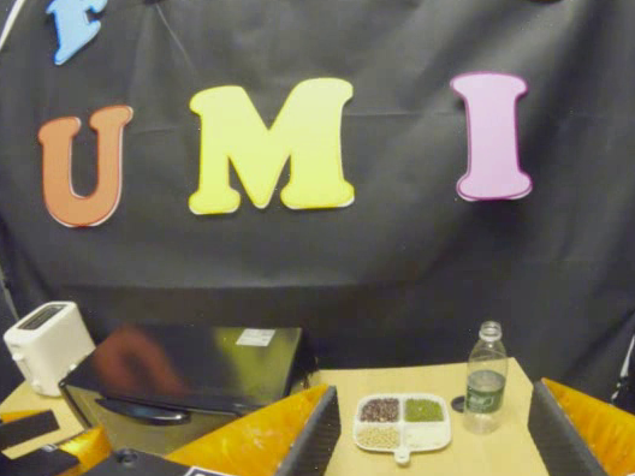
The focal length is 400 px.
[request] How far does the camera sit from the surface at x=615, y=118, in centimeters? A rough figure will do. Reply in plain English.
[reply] The estimated depth of the surface at x=615, y=118 from the camera is 64 cm.
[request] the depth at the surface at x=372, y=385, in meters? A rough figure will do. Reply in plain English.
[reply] The surface at x=372, y=385 appears at a camera distance of 0.67 m.
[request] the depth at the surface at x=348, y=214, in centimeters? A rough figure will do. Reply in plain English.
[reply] The distance between the lens and the surface at x=348, y=214 is 79 cm.
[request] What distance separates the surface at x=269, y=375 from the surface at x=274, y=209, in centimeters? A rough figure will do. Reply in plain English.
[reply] The real-world distance between the surface at x=269, y=375 and the surface at x=274, y=209 is approximately 44 cm.
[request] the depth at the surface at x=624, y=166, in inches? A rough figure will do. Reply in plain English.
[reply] The range from the camera to the surface at x=624, y=166 is 26 in.
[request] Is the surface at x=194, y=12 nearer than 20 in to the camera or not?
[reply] Nope.
